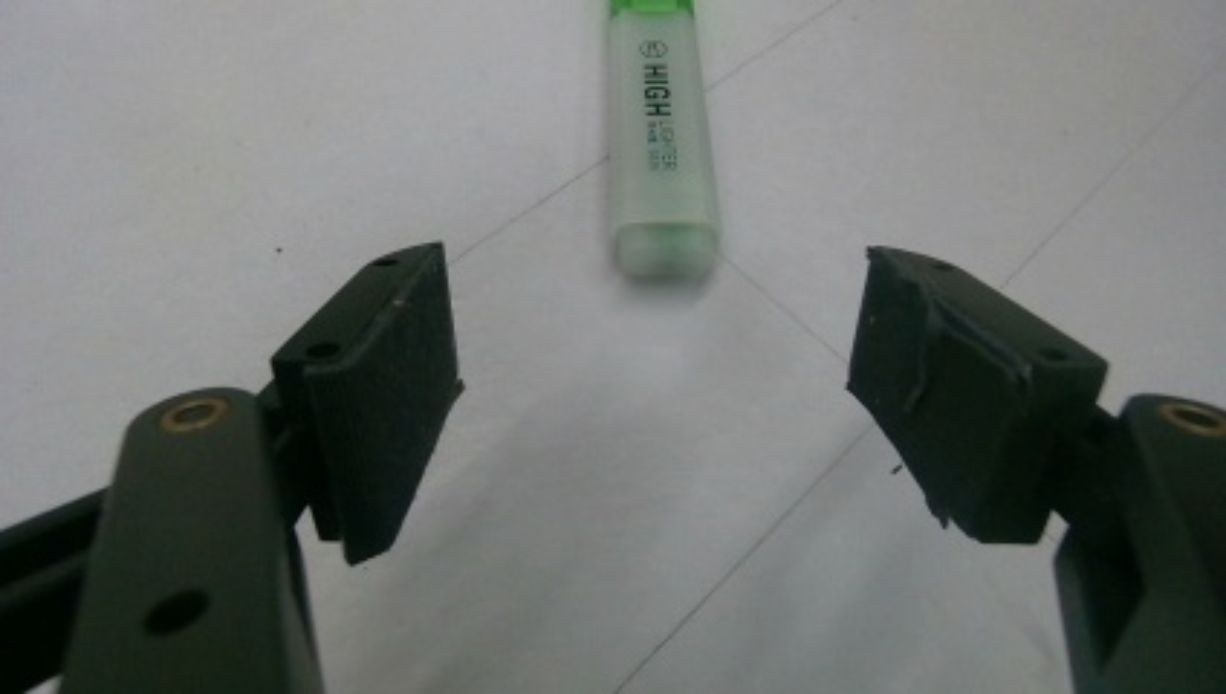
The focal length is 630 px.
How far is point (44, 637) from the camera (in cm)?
6.2
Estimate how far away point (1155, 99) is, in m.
0.178
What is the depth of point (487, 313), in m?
0.145
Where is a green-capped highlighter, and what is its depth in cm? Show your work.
Location: (660, 183)
Endpoints: (611, 138), (706, 138)
Size in pixels = 706 − 611 = 95 px
True size ≈ 2.4 cm
Depth = focal length × true size ÷ size in pixels = 630 × 2.4 ÷ 95 = 15.9 cm
